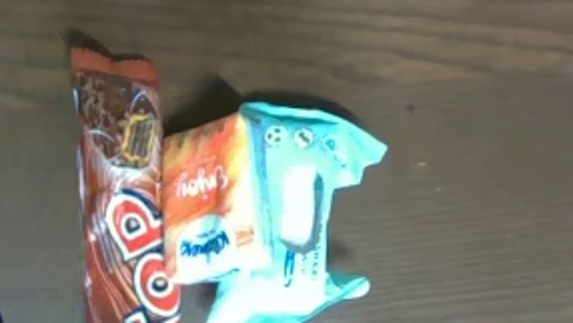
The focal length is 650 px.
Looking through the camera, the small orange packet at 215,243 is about 30 cm away.
